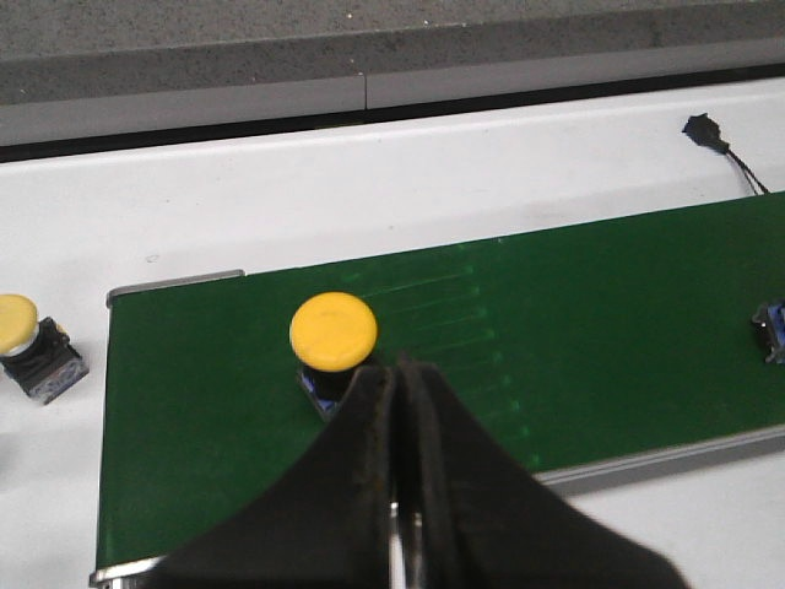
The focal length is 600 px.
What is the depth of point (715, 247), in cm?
38.1
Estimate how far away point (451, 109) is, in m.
0.55
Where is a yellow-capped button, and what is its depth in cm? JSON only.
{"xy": [334, 330], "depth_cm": 27.9}
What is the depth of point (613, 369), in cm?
33.3
